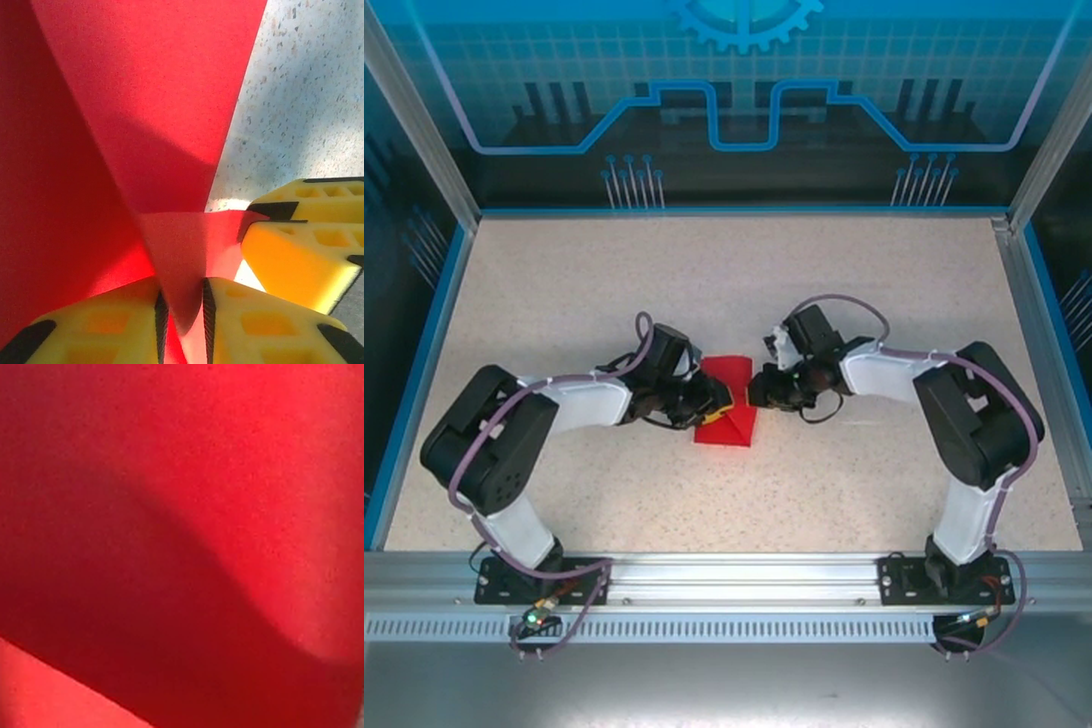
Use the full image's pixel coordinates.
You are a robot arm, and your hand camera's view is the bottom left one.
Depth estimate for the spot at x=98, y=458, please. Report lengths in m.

Depth: 0.112 meters.

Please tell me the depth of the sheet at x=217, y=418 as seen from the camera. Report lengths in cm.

It's about 9.9 centimeters away.

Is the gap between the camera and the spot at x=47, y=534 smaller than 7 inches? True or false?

True

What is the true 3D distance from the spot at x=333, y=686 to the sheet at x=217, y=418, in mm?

Close to 40 millimeters.

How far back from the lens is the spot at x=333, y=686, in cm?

Its depth is about 9.9 centimeters.

